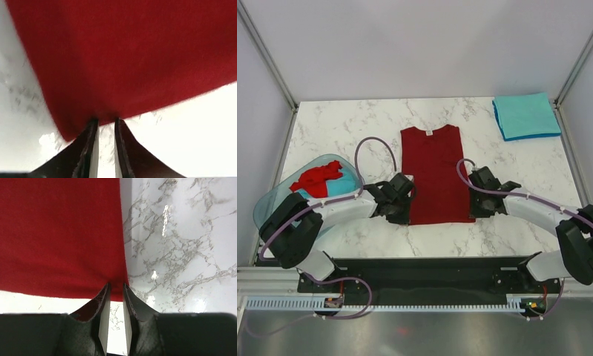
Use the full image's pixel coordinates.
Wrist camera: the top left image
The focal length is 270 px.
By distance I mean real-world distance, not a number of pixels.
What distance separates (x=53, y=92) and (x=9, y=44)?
0.031 metres

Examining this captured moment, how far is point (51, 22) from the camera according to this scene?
0.383 ft

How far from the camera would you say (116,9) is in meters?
0.120

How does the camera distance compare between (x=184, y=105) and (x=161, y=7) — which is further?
(x=184, y=105)

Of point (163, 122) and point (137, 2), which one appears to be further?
point (163, 122)

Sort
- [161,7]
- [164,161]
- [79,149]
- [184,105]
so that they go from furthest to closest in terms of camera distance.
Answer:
[164,161], [184,105], [161,7], [79,149]

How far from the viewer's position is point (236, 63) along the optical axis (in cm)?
15.1

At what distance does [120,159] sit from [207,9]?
82mm

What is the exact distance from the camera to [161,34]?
13.1 cm

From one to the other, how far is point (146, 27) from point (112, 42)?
17 millimetres

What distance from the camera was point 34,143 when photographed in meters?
0.150

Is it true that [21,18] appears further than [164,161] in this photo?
No

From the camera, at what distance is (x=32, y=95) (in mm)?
135

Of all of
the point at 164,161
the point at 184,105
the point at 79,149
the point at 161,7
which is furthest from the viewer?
the point at 164,161

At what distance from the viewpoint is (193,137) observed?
0.606ft

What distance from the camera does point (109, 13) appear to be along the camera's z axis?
0.120 m

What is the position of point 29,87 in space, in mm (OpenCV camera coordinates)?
(-44, -1, 132)

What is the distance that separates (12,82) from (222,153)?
157 millimetres

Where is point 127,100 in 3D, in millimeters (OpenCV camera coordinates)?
(5, 6, 146)

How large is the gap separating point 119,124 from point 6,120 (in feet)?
0.192

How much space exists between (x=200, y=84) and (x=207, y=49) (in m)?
0.022

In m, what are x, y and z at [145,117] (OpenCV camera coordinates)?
(0.016, 0.017, 0.163)

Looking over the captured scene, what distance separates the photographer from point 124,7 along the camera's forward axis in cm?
12.1
